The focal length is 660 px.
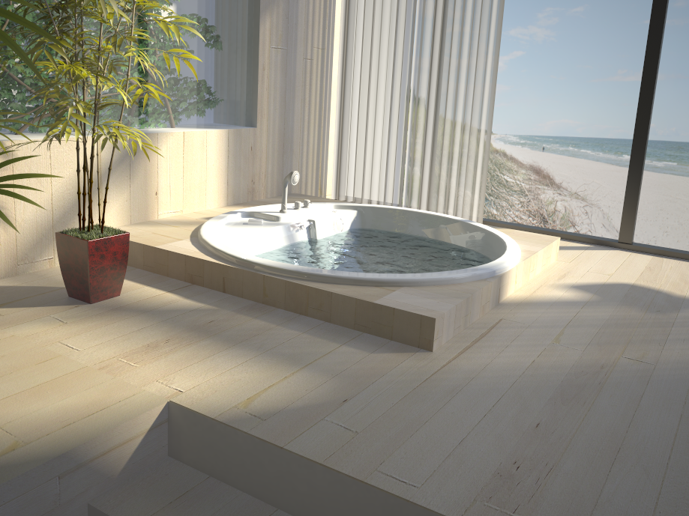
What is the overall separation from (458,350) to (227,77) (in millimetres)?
2316

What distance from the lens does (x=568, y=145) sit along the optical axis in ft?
44.3

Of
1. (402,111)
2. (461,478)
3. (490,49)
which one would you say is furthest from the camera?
(402,111)

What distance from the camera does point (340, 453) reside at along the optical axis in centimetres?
169

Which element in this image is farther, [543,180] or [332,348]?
[543,180]

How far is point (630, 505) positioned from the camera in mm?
1555

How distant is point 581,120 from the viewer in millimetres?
13331

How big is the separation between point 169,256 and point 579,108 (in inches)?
476

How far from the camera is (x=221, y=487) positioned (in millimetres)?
1815

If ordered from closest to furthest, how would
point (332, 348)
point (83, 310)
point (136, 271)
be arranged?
point (332, 348)
point (83, 310)
point (136, 271)

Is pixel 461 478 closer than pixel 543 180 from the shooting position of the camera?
Yes

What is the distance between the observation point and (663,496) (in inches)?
63.0

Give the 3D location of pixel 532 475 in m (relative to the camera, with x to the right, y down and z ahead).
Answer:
(0.46, 0.53, 1.65)

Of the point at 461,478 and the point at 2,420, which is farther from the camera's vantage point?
the point at 2,420

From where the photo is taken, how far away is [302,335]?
2.42 metres

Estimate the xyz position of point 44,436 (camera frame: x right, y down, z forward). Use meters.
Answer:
(-0.75, 0.45, 1.69)

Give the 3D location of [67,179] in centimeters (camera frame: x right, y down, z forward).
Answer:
(-128, -36, 304)

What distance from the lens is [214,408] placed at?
1875 millimetres

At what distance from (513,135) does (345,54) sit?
974cm

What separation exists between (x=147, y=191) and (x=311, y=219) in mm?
909

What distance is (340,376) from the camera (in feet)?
6.95

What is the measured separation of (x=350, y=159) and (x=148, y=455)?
10.6ft

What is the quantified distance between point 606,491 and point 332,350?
39.0 inches
